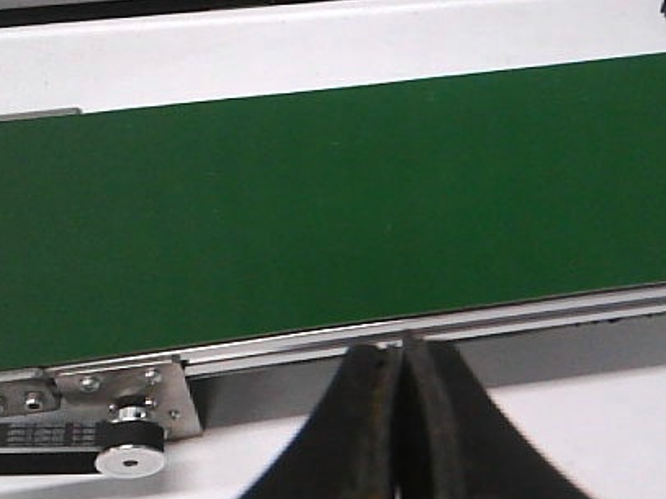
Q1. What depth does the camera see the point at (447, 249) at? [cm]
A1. Close to 35.8 cm.

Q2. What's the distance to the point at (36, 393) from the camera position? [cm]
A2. Looks like 33.6 cm.

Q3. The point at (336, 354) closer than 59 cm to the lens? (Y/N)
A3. Y

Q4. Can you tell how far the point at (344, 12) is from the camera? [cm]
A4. I'd estimate 58.3 cm.

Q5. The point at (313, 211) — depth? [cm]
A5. About 37.6 cm from the camera.

